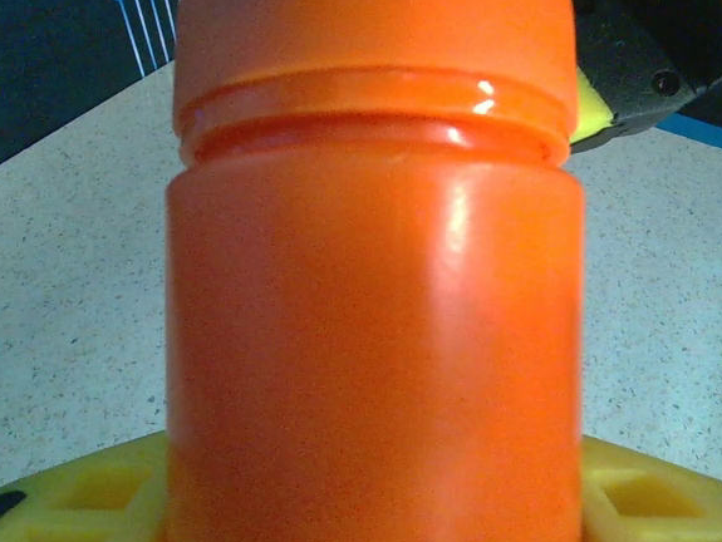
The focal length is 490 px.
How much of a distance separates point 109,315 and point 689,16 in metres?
0.340

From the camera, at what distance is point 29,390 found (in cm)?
29.2

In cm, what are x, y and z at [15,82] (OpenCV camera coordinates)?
(-28.4, -15.5, 39.8)

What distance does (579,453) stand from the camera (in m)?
0.060

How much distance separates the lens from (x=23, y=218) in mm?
376

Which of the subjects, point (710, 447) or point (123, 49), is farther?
point (123, 49)

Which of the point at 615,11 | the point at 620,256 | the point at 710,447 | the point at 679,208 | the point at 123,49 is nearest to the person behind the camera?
the point at 615,11

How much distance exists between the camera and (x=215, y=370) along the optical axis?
0.052 metres

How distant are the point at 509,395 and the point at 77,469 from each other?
0.058m

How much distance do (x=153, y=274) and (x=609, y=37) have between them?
0.324 metres

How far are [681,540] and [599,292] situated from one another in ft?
1.154

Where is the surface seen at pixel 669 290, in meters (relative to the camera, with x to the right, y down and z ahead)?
(0.243, 0.015, 0.379)

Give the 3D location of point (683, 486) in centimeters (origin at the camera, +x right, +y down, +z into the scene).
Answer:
(4.1, 2.8, 6.2)

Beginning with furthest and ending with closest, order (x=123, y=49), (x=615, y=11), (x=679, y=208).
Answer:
(x=123, y=49) > (x=679, y=208) > (x=615, y=11)

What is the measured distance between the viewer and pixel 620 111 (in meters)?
0.107

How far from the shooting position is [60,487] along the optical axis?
63 millimetres

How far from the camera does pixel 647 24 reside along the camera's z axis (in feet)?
0.348

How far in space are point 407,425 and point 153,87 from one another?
1.783ft

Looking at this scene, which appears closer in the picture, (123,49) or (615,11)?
(615,11)

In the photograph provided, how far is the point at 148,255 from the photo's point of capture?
363 mm

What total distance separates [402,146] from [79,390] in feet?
1.028

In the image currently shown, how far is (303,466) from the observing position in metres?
0.048

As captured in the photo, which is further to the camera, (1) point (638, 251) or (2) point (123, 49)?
(2) point (123, 49)
